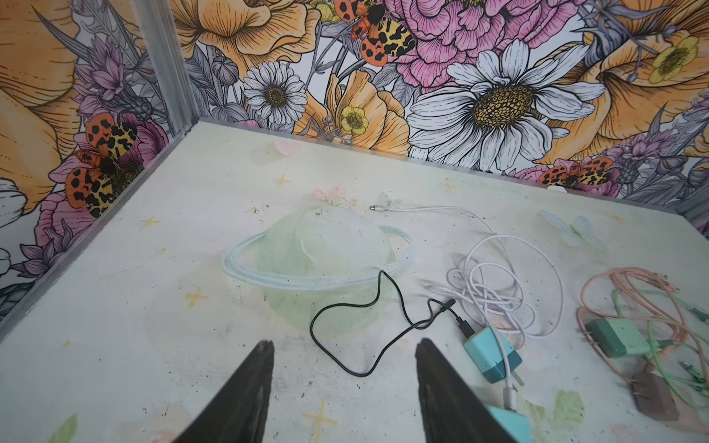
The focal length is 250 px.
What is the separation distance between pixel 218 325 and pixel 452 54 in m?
0.52

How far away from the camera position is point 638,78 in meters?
0.44

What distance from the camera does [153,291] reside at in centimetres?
29.0

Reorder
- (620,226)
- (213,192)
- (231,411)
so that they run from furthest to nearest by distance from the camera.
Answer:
(620,226)
(213,192)
(231,411)

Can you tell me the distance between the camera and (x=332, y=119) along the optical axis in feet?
1.75

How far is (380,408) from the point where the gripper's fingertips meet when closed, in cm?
21.0

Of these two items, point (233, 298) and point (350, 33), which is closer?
point (233, 298)

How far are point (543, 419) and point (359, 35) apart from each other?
0.56m

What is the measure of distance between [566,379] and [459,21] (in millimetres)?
498

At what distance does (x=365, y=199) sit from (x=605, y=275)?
1.382 feet

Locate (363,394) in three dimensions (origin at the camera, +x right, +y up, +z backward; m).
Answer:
(0.017, -0.175, -0.259)

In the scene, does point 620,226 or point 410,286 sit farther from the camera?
point 620,226

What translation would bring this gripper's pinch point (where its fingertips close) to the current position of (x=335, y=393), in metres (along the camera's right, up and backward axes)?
(-0.011, -0.121, -0.159)

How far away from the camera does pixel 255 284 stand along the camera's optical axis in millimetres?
314

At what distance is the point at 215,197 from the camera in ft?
1.29

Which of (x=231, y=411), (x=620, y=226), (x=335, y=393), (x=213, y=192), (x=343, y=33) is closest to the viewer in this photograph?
(x=231, y=411)

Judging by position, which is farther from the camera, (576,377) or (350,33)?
(350,33)

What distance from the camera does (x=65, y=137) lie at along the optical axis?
326mm

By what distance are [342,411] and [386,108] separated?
474mm

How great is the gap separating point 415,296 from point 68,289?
40.7 cm

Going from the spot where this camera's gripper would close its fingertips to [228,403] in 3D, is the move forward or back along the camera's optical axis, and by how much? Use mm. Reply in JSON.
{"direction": "back", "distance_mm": 30}

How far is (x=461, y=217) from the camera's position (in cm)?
45.6

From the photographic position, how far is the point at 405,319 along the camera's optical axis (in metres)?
0.32

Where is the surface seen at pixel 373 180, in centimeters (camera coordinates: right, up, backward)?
(5.1, 6.1, -48.1)

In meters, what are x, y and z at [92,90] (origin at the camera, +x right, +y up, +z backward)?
(-0.359, 0.164, -0.351)

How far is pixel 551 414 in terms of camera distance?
0.901 feet

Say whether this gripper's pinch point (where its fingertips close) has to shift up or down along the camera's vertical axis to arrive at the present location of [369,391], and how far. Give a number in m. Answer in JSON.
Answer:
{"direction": "down", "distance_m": 0.123}
